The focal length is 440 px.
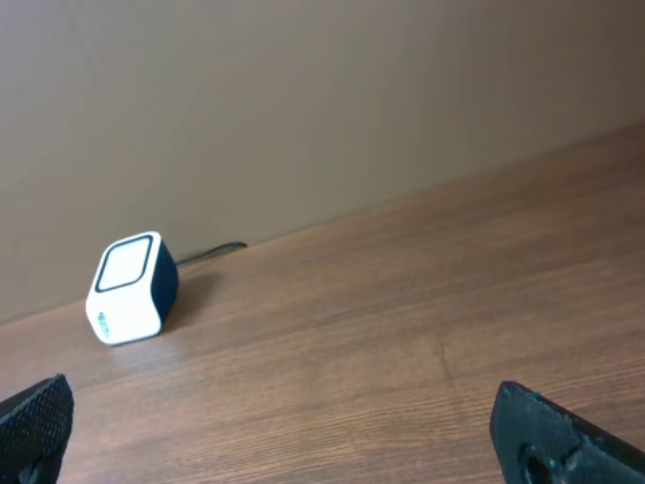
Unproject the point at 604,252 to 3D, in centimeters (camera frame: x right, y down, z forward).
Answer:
(23.8, 0.9, 39.3)

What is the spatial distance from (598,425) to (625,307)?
109 millimetres

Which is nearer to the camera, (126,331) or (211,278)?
(126,331)

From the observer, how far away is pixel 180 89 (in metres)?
0.53

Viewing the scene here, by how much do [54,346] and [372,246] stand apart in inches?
17.25

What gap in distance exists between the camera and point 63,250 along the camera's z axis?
62.2cm

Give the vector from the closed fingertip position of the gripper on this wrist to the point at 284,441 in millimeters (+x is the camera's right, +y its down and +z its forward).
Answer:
(-19, 110, 219)

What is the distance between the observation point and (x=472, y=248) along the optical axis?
45.9 centimetres

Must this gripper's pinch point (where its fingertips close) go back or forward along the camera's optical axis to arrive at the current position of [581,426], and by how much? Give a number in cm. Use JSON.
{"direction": "back", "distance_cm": 1.9}

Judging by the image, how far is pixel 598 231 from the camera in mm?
419

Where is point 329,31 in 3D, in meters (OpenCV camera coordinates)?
(0.008, -0.249, 0.517)

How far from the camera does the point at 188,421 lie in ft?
1.18

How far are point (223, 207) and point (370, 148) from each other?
21.8cm

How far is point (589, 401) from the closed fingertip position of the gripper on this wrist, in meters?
0.26

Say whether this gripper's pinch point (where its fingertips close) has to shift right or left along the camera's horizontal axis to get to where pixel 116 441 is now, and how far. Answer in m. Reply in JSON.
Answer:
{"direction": "left", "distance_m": 0.171}

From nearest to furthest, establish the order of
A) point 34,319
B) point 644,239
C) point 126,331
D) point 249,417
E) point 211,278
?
point 249,417, point 644,239, point 126,331, point 211,278, point 34,319

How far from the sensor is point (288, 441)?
1.028 ft

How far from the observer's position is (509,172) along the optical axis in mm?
580

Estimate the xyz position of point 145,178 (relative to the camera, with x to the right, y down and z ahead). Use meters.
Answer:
(-0.245, -0.088, 0.582)

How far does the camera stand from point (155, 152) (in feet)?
1.86

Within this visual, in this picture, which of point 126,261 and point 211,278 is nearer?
point 126,261

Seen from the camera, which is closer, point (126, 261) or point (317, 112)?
point (126, 261)

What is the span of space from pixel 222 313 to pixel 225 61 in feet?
1.00

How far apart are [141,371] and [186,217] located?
0.24m

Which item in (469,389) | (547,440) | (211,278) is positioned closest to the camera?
(547,440)

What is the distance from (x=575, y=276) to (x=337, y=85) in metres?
0.34

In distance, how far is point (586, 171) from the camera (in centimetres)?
52.3
